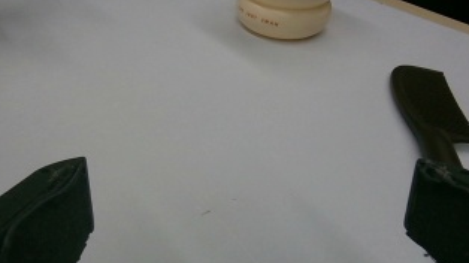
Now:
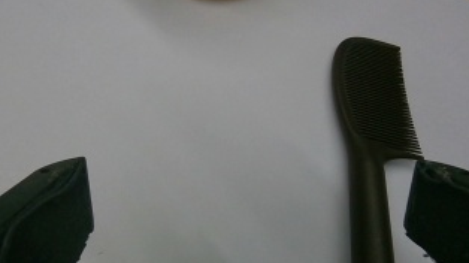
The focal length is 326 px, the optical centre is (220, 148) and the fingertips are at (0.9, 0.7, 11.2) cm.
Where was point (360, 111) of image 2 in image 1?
[422, 111]
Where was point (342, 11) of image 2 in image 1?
[389, 50]
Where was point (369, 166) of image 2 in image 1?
[440, 144]
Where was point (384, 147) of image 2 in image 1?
[449, 133]
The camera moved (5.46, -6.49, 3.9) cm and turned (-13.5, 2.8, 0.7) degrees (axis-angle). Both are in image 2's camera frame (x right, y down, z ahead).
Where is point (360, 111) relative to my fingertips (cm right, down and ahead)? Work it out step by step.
Same point in image 1: (422, 111)
Lens distortion: small
Corrected for the turn = (422, 111) rotated by (13.5, -2.8, -0.7) degrees = (410, 29)
Parallax in y = 29 − 111 = -82 px
Pixels from centre = 29 − 148 = -119 px
Depth = (focal length × move down − pixels from centre × move ahead) / parallax = (326 × (-6.49) − (-119) × 3.9) / (-82) = (-2115.74 − (-464.1)) / (-82) = -1651.64 / (-82) = 20.1 cm
Right of the camera = (x − centre x) × depth / focal length = (360 − 220) × 20.1 / 326 = 8.6 cm
Down from the camera = (y − centre y) × depth / focal length = (111 − 148) × 20.1 / 326 = -2.3 cm
Offset = (right, down, depth) − fingertips = (8.6, -2.3, 20.1) − (0.9, 0.7, 11.2) = (7.7, -3.0, 8.9) cm
If I closed now, would that point be between the fingertips? no
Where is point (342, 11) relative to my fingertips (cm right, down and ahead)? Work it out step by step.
Same point in image 1: (389, 50)
Lens distortion: small
Corrected for the turn = (389, 50) rotated by (13.5, -2.8, -0.7) degrees = (384, -40)
Parallax in y = -40 − 11 = -51 px
Pixels from centre = -40 − 148 = -188 px
Depth = (focal length × move down − pixels from centre × move ahead) / parallax = (326 × (-6.49) − (-188) × 3.9) / (-51) = (-2115.74 − (-733.2)) / (-51) = -1382.54 / (-51) = 27.1 cm
Right of the camera ≈ 10.2 cm
Down from the camera ≈ -11.5 cm
Offset = (right, down, depth) − fingertips = (10.2, -11.5, 27.1) − (0.9, 0.7, 11.2) = (9.3, -12.2, 15.9) cm
If I closed now, would that point be between the fingertips? no
